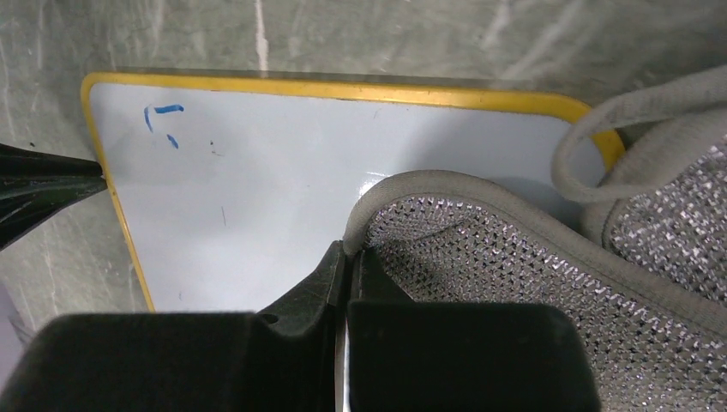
pixel (x=95, y=275) observed depth (inches) ... 12.9
lens-to-pixel (x=539, y=285) distance (inches) ... 4.4
pixel (x=213, y=207) behind pixel (x=328, y=130) (depth) (inches) ... 2.1
3D distance between pixel (x=213, y=207) and pixel (x=95, y=275) (inches) ... 8.3
camera range to pixel (x=294, y=159) (inches) ... 6.4
